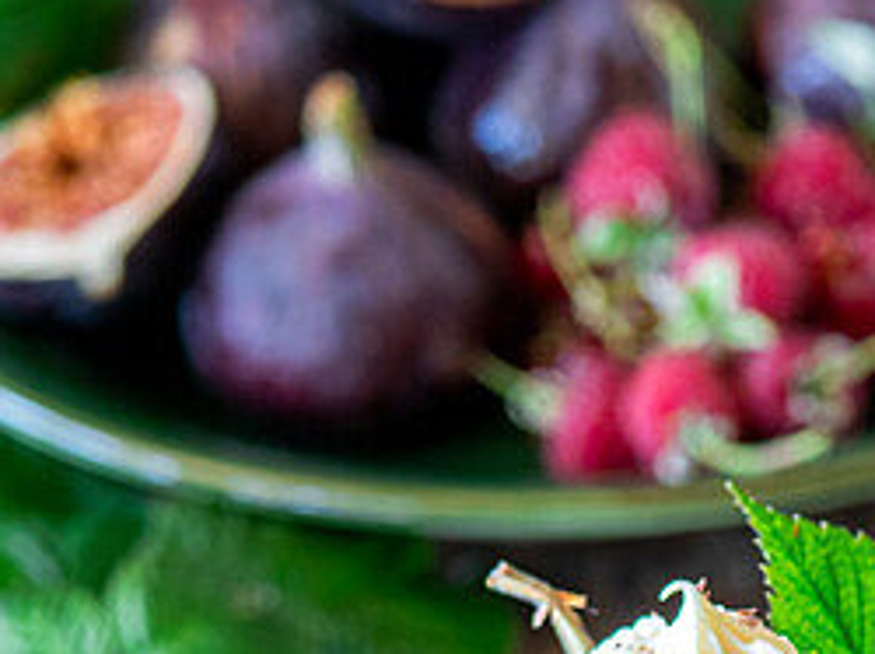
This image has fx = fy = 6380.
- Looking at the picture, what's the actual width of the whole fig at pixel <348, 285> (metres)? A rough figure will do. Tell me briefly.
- Best guess: 0.05m.
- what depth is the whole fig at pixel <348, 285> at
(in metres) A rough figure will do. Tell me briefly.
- I'd estimate 1.02m.
